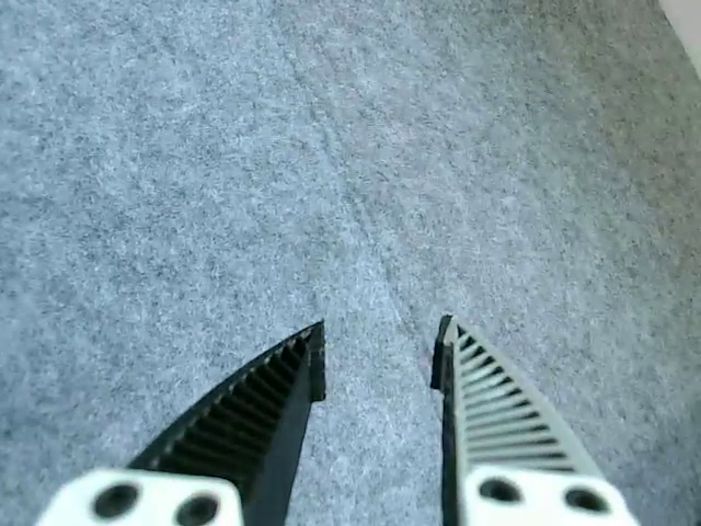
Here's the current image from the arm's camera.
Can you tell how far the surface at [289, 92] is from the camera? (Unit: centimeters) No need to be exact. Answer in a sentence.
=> The camera is 21 centimeters from the surface at [289, 92].
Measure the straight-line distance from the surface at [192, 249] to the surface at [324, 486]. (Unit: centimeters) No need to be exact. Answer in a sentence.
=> I get 9 centimeters.
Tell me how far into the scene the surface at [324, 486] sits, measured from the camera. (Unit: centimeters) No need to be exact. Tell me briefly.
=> Roughly 17 centimeters.
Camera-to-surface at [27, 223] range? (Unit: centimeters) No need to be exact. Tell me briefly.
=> Close to 16 centimeters.
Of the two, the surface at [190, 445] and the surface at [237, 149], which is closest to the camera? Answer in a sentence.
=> The surface at [190, 445] is nearer the lens.
